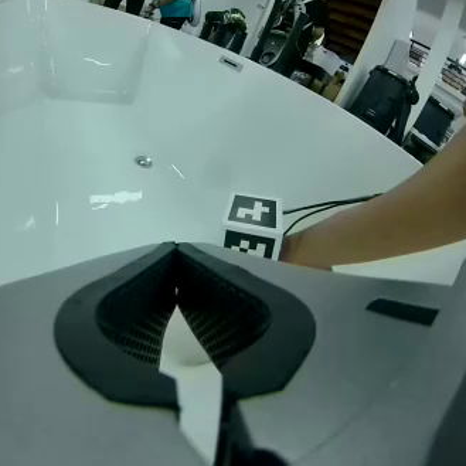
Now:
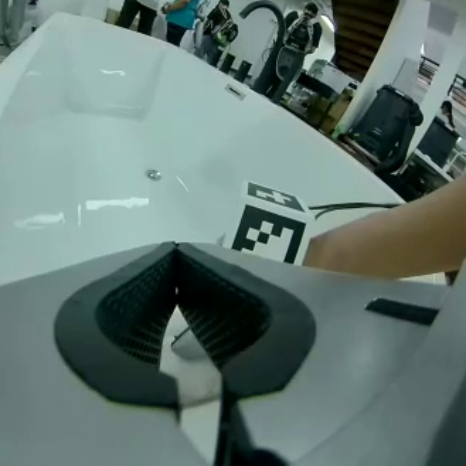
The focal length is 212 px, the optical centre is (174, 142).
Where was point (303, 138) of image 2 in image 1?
[316, 108]
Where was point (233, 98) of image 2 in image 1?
[228, 71]
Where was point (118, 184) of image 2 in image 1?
[104, 175]
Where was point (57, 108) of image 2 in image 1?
[35, 96]
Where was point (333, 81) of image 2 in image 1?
[325, 63]
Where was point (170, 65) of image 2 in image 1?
[159, 43]
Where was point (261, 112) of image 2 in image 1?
[264, 84]
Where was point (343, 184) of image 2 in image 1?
[366, 158]
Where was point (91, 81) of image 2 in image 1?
[71, 65]
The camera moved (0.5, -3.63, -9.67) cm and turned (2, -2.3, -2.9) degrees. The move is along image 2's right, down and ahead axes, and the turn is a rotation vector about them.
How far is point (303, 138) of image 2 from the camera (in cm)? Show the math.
Match in image 1: (316, 108)
Lens distortion: too large to triangulate
Depth by eye ≈ 55.2 cm
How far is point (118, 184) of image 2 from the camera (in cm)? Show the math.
Match in image 1: (104, 175)
Lens distortion: small
Without the rotation = (104, 175) rotated by (-2, 2.3, 2.9) degrees = (111, 179)
Shift in x = 111 - 118 = -7 px, too small to triangulate
Depth by eye ≈ 73.4 cm
